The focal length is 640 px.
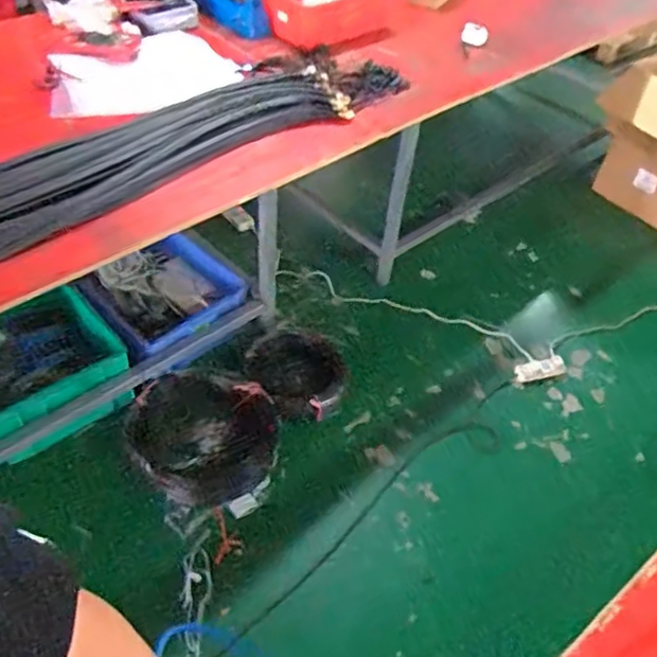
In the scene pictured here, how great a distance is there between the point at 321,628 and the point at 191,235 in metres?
1.357

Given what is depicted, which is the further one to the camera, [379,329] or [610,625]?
[379,329]

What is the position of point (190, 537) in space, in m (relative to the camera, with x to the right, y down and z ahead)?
(-0.359, 0.543, 1.648)

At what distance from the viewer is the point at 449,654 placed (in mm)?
1492

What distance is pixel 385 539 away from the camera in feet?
5.527

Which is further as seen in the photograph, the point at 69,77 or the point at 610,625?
the point at 69,77

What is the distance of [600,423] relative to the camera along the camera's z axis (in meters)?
1.997

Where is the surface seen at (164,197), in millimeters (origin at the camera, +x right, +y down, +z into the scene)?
(-377, -302, 1465)

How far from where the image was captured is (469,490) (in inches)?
68.44

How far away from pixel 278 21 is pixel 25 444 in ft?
4.931

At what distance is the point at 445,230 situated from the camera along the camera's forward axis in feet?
7.966

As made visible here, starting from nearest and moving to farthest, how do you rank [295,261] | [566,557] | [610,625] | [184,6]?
1. [610,625]
2. [566,557]
3. [184,6]
4. [295,261]

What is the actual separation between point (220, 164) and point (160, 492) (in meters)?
0.869

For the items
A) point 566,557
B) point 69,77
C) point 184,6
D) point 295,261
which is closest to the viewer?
point 566,557

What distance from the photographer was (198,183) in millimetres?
1495

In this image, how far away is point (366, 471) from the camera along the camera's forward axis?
180.8 cm

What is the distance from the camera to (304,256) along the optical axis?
95.01 inches

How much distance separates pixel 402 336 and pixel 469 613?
86.4cm

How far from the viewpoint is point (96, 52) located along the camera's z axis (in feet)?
6.051

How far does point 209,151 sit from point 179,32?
0.662m

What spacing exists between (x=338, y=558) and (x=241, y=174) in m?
1.011

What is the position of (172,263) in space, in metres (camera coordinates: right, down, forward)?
(-0.533, -0.222, 2.169)

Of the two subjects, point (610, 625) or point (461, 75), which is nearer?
point (610, 625)
